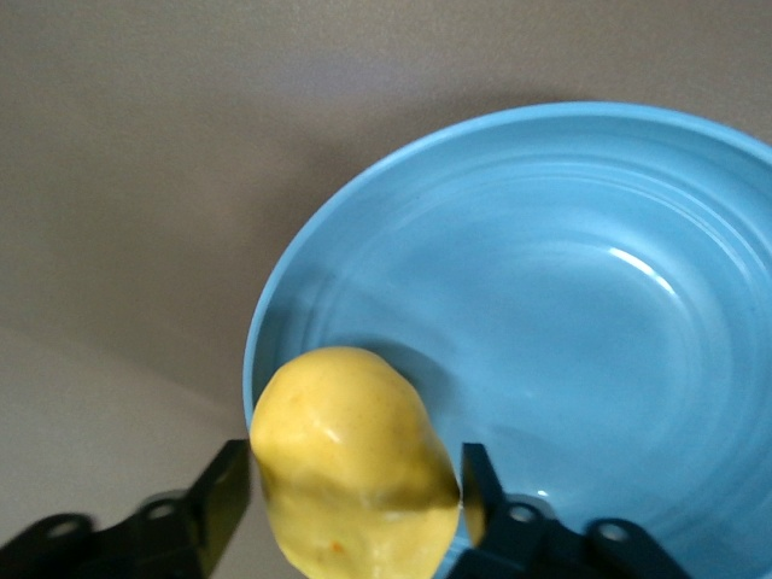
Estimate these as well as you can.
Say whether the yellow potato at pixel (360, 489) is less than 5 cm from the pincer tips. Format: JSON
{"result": true}

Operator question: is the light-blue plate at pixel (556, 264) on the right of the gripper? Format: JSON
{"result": true}

